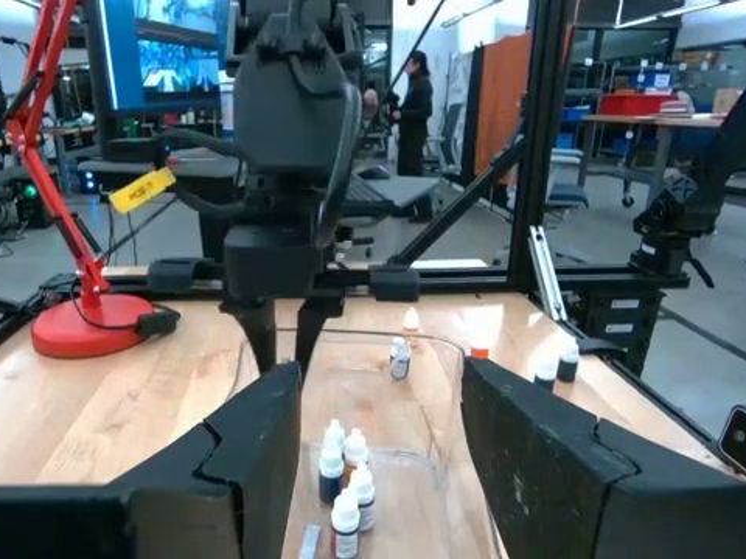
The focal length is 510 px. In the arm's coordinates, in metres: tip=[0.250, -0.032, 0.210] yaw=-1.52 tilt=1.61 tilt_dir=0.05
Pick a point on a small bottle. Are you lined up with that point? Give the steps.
Small bottle: pixel (331, 455)
Going straight down, the gripper lands: below the image
Error right in the image ≈ -0.009 m
Error up in the image ≈ 0.229 m
Image right, in the arm's axes = (cos(yaw), sin(yaw)) = (cos(-1.52), sin(-1.52)) = (0.051, -0.999)
Image up, in the arm's axes = (-sin(yaw), cos(yaw)) = (0.999, 0.051)
Move = error right · image right + error up · image up = -0.009 · (0.051, -0.999) + 0.229 · (0.999, 0.051) = (0.228, 0.021) m
Goal = tip + move = (0.250, -0.032) + (0.228, 0.021) = (0.478, -0.011) m
Length of the move = √(0.228² + 0.021²) = 0.229 m
Lined up (within 0.02 m)? 0.229 ≥ 0.02, so no
